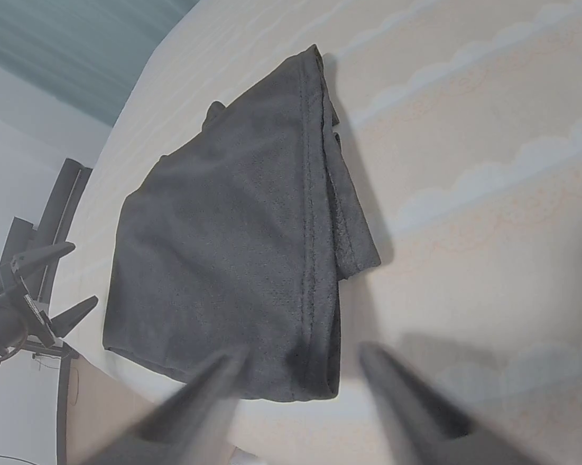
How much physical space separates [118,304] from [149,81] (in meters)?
0.818

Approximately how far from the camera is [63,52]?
141.8 centimetres

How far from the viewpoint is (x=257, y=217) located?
0.571ft

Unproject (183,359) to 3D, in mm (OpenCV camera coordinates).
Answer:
(-77, 92, 183)

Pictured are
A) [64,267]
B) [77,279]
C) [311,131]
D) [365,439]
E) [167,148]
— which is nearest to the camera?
[365,439]

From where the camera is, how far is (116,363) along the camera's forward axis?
0.276 meters

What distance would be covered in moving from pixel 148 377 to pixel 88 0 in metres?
2.131

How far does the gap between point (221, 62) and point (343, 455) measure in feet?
1.484

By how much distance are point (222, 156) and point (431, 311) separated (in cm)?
18.8

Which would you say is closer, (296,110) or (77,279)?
(296,110)

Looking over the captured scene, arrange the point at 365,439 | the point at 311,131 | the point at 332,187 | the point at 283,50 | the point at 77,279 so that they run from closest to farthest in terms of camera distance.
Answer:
the point at 365,439 < the point at 332,187 < the point at 311,131 < the point at 283,50 < the point at 77,279

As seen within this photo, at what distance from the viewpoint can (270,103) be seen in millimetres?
200

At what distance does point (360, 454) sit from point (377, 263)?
0.284 ft

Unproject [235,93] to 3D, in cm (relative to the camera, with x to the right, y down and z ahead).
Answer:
(-6.2, -15.3, 27.9)

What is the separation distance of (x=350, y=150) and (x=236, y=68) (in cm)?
24.3

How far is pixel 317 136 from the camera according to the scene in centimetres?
16.0

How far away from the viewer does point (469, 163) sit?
10.7 cm

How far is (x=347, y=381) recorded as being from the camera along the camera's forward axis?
0.118 meters

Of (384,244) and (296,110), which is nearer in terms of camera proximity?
(384,244)

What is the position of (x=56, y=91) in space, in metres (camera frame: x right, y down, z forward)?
(-2.077, -1.181, 1.756)

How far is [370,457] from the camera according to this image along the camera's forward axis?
3.86 inches

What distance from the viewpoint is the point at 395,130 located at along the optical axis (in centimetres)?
13.8
